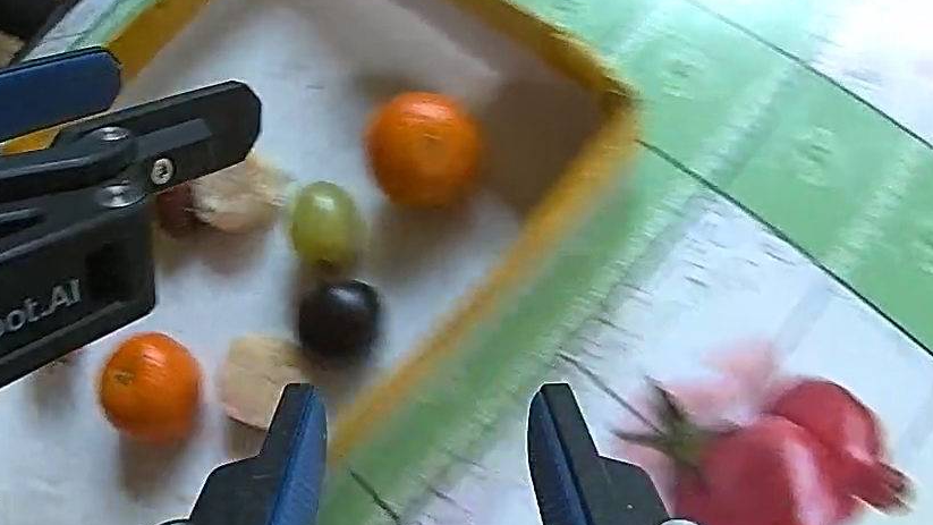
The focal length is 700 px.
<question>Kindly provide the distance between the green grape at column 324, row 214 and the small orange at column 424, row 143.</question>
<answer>About 39 mm apart.</answer>
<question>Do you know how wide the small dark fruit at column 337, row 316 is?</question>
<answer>Around 25 mm across.</answer>
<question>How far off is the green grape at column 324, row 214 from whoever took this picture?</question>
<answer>216 mm or so.</answer>
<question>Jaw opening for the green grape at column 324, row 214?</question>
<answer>The green grape at column 324, row 214: about 24 mm.</answer>
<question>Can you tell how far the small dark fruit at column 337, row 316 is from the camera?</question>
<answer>Around 201 mm.</answer>
